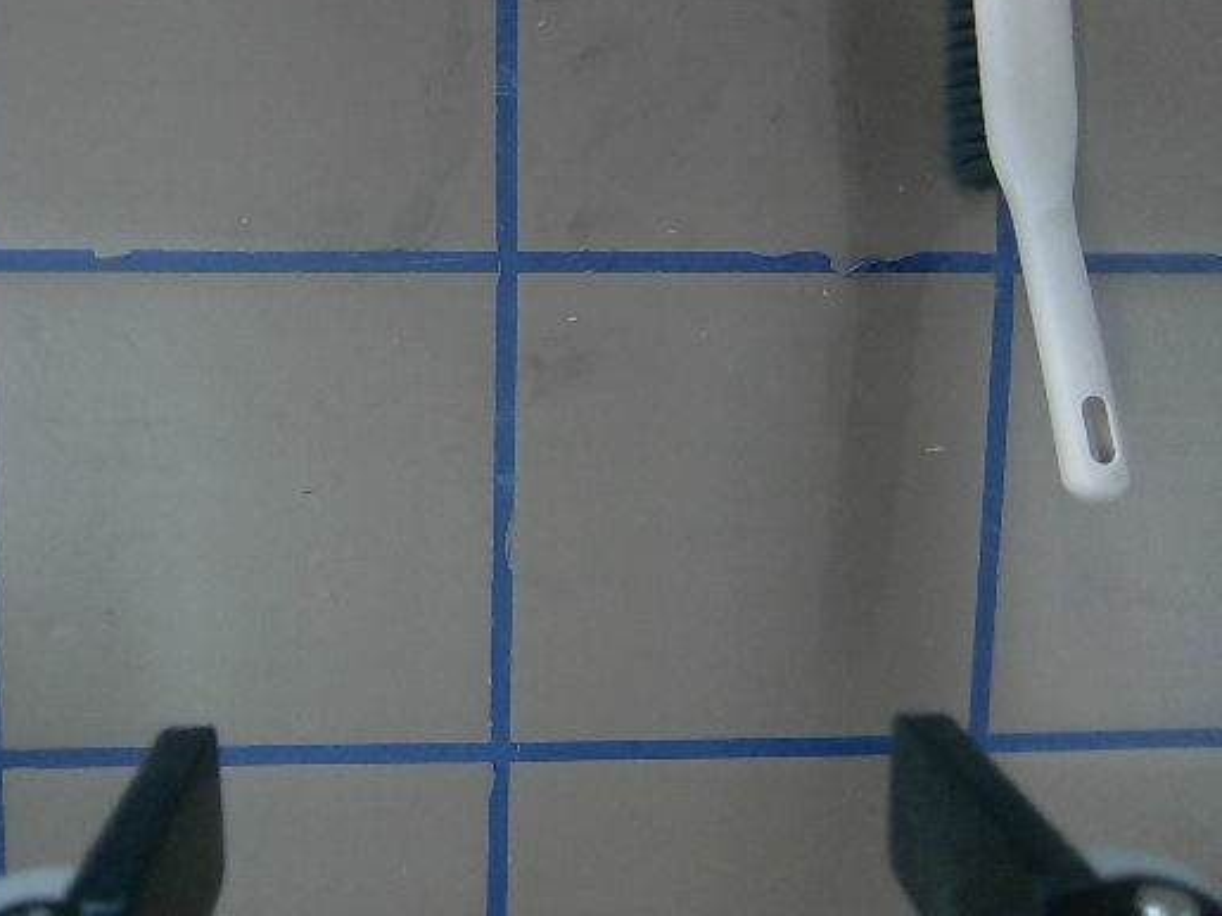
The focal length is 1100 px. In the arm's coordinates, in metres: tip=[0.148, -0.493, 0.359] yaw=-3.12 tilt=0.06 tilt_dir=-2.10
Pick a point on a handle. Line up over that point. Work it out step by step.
Handle: pixel (1076, 380)
Spot straight below the gripper: (471, 438)
Gap right in the image ≈ 0.248 m
Gap up in the image ≈ 0.028 m
Image right, in the arm's axes = (cos(yaw), sin(yaw)) = (cos(-3.12), sin(-3.12)) = (-1.000, -0.022)
Image up, in the arm's axes = (-sin(yaw), cos(yaw)) = (0.022, -1.000)
Move = gap right * image right + gap up * image up = 0.248 * (-1.000, -0.022) + 0.028 * (0.022, -1.000) = (-0.247, -0.033) m
New position = tip + move = (0.148, -0.493) + (-0.247, -0.033) = (-0.099, -0.526) m
Length of the move = sqrt((-0.247)^2 + (-0.033)^2) = 0.249 m
Lined up to begin with (within 0.02 m)? 0.249 >= 0.02, so no
